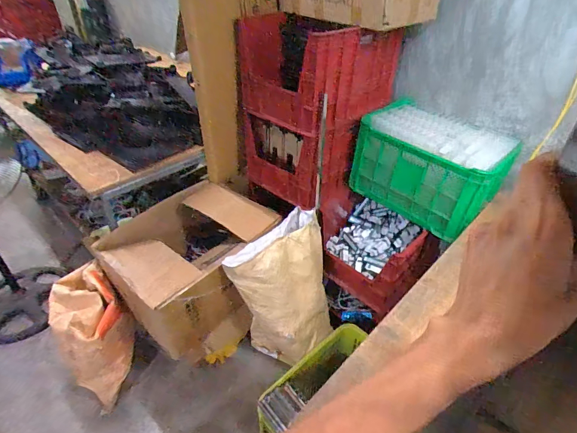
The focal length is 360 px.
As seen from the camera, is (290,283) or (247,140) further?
(247,140)

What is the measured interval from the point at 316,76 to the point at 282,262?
648 millimetres

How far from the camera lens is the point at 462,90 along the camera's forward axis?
4.472 ft

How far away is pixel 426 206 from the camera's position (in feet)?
4.261

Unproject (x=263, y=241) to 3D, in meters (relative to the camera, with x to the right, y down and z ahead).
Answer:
(-0.091, 0.093, 1.306)

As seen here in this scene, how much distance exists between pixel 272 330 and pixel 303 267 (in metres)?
0.275

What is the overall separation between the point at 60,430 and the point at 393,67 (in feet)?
6.243

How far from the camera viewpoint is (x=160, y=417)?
1448mm

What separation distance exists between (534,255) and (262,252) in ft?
3.587

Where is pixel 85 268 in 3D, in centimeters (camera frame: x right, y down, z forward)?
(-81.6, 21.0, 143.5)

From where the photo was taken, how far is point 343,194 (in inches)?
61.26

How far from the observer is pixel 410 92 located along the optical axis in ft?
4.878

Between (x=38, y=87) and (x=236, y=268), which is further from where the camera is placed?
(x=38, y=87)

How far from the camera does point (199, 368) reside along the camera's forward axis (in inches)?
58.70

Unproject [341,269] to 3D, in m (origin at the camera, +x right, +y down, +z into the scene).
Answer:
(0.238, 0.235, 1.589)

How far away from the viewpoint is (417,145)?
127.6 cm

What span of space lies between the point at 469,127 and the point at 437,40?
1.138 ft

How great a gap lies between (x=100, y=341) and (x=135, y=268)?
1.072 feet

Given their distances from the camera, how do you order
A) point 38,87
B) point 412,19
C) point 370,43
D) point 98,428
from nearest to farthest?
1. point 412,19
2. point 370,43
3. point 98,428
4. point 38,87

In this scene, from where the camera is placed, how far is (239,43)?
4.338ft

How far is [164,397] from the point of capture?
1.433 metres

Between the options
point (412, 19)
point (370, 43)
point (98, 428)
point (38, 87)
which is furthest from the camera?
point (38, 87)

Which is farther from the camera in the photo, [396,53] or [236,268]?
[396,53]
